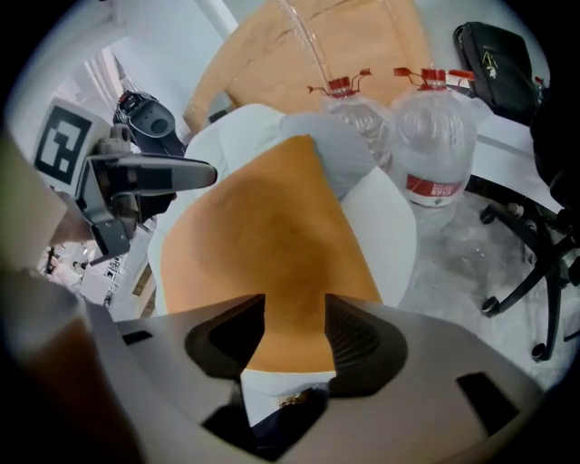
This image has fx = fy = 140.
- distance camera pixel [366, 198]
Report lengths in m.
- 0.244 m.
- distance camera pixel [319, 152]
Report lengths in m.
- 0.262 m.
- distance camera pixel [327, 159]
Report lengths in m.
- 0.259 m.
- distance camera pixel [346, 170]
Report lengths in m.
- 0.255 m.
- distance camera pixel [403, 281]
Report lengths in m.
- 0.185 m.
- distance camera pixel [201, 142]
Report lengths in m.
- 0.398 m.
